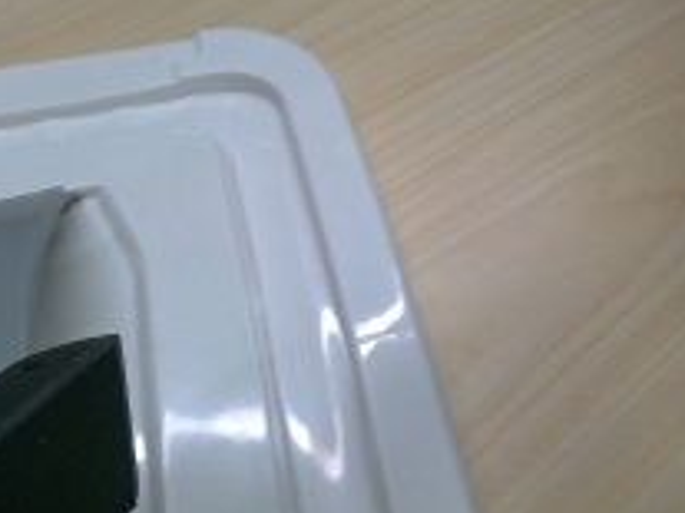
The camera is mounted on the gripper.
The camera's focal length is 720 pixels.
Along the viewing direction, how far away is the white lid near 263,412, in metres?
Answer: ~0.170 metres
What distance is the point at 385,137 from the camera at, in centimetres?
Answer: ~22.3 centimetres
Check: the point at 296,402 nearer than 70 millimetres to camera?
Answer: Nope
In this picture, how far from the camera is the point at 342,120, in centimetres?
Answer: ~21.2 centimetres
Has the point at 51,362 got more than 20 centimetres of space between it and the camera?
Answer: Nope
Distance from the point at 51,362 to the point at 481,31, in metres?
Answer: ~0.207 metres
